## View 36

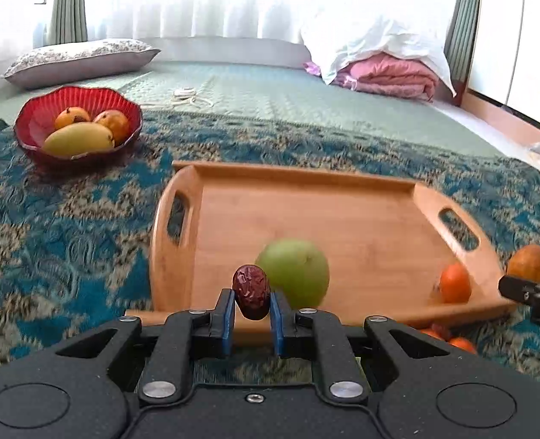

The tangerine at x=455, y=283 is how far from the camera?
10.0 inches.

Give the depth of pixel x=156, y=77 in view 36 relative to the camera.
42.6 inches.

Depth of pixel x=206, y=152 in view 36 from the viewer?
19.6 inches.

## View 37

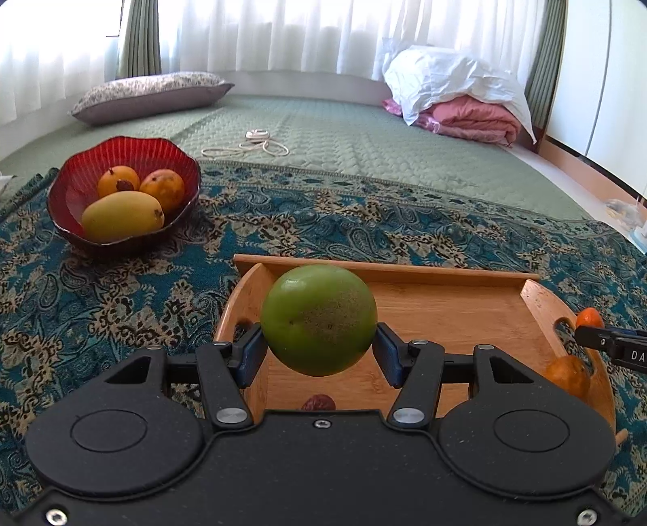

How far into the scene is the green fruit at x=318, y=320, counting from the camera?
4.9 inches.

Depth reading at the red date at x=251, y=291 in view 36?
5.5 inches.

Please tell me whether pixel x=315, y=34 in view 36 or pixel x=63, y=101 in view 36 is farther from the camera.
Pixel x=315, y=34 in view 36.

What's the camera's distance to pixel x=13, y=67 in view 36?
33.1 inches.

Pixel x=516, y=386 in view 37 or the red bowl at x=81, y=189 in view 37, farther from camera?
The red bowl at x=81, y=189 in view 37.

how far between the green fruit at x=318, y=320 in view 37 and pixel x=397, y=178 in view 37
20.9 inches.

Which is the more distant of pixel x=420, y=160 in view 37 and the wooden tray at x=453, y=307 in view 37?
Pixel x=420, y=160 in view 37.

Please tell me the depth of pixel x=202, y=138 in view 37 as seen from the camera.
28.0 inches.

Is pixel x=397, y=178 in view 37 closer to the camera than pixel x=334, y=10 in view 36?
Yes.

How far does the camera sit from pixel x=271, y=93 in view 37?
55.2 inches.

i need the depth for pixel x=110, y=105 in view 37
32.5 inches.

